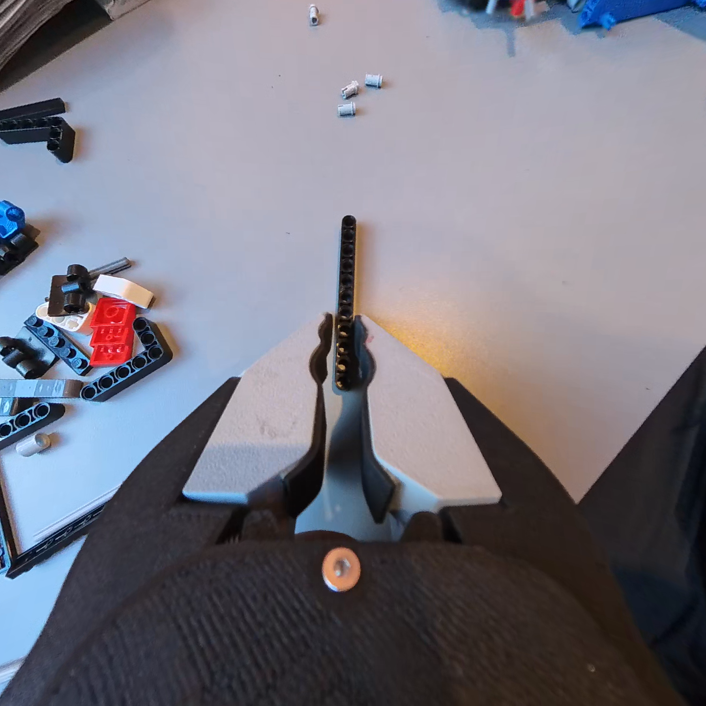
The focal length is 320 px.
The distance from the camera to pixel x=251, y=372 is 97 mm.
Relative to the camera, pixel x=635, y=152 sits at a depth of 180 mm.
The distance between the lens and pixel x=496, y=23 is 199 mm.
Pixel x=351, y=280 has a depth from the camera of 150 mm.
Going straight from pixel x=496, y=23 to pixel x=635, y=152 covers 118 mm.
